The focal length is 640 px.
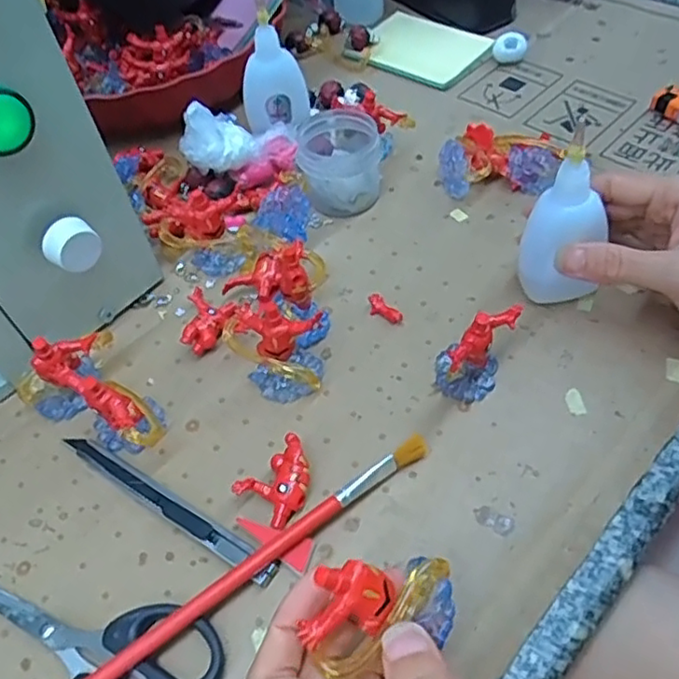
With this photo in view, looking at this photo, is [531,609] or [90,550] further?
[90,550]

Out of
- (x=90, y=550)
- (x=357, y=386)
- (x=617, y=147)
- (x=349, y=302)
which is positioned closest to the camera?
(x=90, y=550)

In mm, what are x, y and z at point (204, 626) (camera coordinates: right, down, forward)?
(-56, 120, 267)

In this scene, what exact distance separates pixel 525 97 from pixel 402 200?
5.83 inches

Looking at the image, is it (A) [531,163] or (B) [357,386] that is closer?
(B) [357,386]

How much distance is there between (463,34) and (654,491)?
414 mm

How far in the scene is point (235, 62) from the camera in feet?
1.488

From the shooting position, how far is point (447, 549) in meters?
0.283

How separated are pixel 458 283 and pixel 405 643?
8.48 inches

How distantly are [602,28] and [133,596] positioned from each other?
550mm

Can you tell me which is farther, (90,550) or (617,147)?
(617,147)

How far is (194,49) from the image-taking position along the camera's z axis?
517 mm

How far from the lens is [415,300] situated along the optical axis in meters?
0.373

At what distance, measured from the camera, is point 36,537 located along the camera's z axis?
1.003ft

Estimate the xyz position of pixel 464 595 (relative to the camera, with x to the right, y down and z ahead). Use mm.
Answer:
(53, 109, 271)

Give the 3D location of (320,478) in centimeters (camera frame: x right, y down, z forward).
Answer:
(-0.9, 6.7, 30.9)

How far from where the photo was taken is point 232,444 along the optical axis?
327 mm

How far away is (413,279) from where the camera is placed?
0.383m

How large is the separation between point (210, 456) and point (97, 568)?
0.235ft

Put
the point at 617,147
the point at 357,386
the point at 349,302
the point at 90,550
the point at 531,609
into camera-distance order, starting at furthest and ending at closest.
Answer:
the point at 617,147, the point at 349,302, the point at 357,386, the point at 90,550, the point at 531,609

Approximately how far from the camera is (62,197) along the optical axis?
316mm

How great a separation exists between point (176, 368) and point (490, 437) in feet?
0.572

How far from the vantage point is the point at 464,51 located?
53.1 cm
